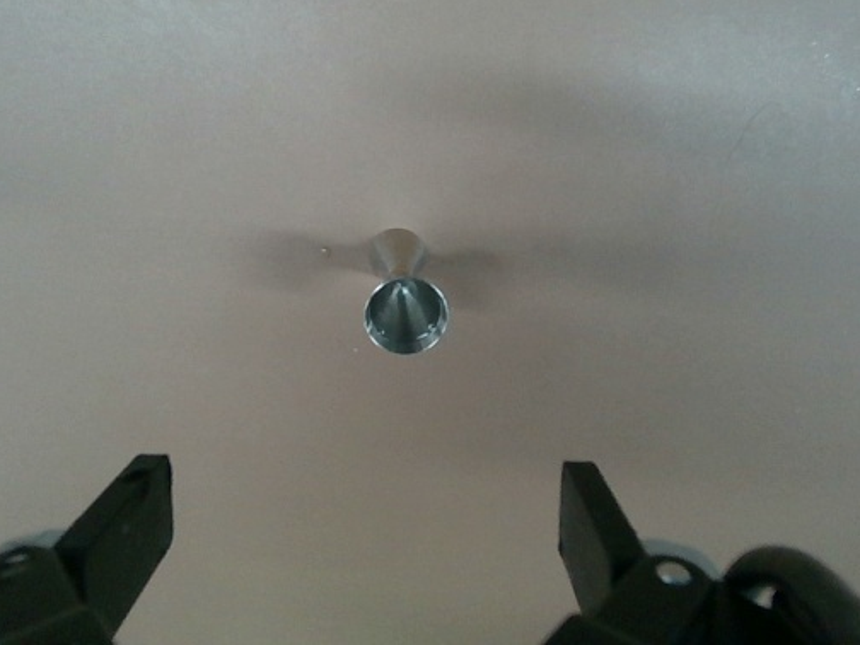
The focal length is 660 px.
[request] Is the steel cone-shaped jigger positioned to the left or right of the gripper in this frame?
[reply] right
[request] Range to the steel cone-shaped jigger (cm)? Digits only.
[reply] 39.2
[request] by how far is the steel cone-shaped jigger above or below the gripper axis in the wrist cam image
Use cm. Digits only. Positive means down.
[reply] -0.4
